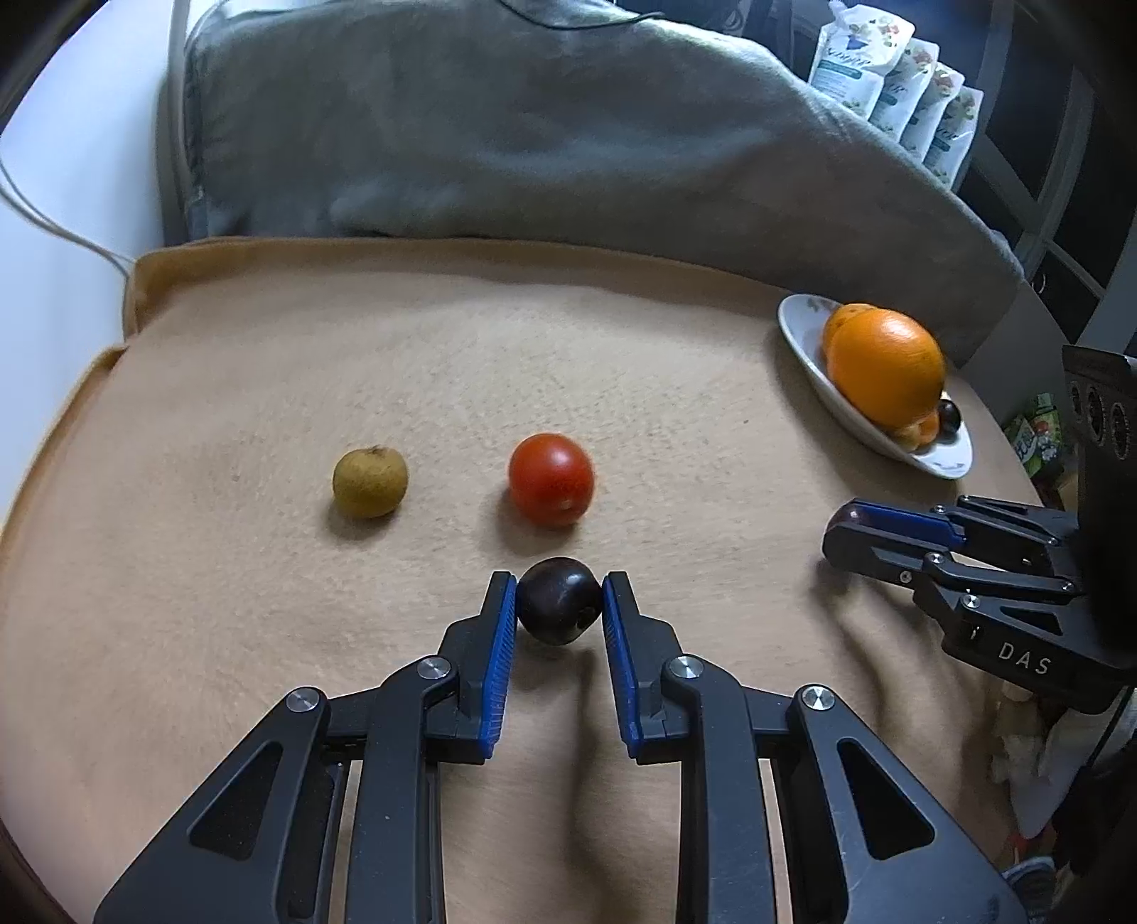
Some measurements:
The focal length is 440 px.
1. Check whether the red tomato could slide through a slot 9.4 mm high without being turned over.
No.
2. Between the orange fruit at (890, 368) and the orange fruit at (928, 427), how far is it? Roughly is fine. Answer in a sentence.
They're about 105 mm apart.
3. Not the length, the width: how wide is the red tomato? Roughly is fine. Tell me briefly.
Somewhere near 28 mm.
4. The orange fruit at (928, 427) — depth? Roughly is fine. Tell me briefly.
Depth: 215 mm.
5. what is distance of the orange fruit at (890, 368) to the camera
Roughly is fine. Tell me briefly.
Close to 162 mm.
